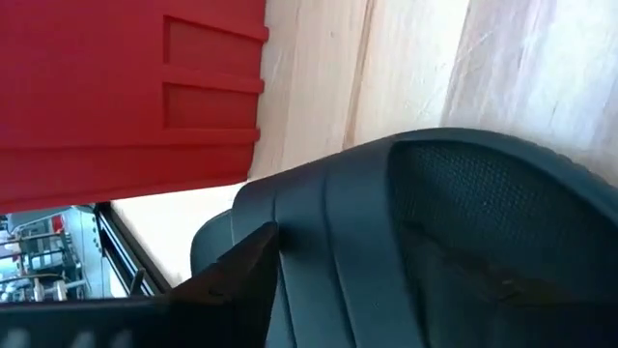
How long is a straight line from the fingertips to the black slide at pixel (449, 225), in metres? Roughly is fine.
0.04 m
